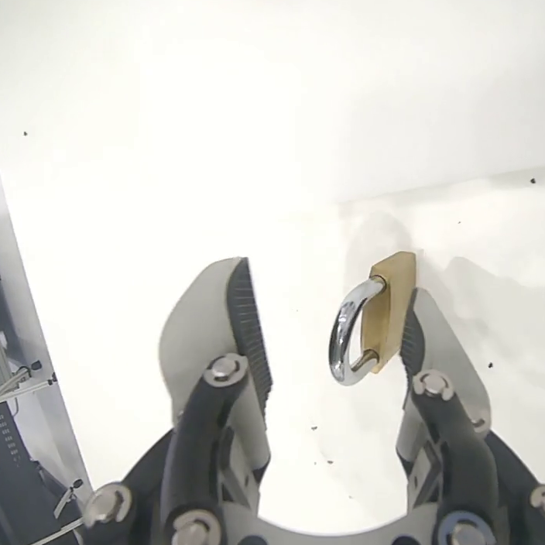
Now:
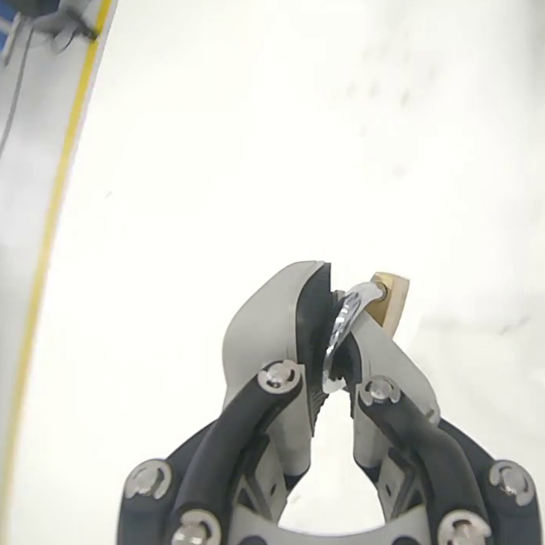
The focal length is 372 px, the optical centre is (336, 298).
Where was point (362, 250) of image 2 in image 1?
[308, 110]
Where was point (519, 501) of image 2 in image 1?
on the gripper
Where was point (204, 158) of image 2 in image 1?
[91, 46]
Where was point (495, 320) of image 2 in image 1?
[516, 167]
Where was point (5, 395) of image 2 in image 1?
hidden
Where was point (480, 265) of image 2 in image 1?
[481, 84]
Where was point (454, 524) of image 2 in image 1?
on the gripper
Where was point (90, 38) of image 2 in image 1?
out of view
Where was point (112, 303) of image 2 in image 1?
[78, 258]
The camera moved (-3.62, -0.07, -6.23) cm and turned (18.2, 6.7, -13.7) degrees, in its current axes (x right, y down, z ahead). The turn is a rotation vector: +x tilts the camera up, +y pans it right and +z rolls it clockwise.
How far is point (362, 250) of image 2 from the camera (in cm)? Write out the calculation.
Same point in image 1: (308, 110)
Lens distortion: small
Without the rotation = (308, 110) rotated by (-18.2, -6.7, 13.7) degrees = (297, 234)
Disparity in x = 297 - 362 = -65 px
Pixels from centre = 297 - 336 = -39 px
Depth = (focal length × move right - pixels from centre × move ahead) / disparity = (372 × (-3.62) - (-39) × (-6.23)) / (-65) = (-1346.64 - 242.97) / (-65) = -1589.61 / (-65) = 24.5 cm
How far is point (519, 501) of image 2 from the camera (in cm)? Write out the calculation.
Same point in image 1: it moves with the camera, so can't triangulate
Estimated depth ≈ 7.2 cm
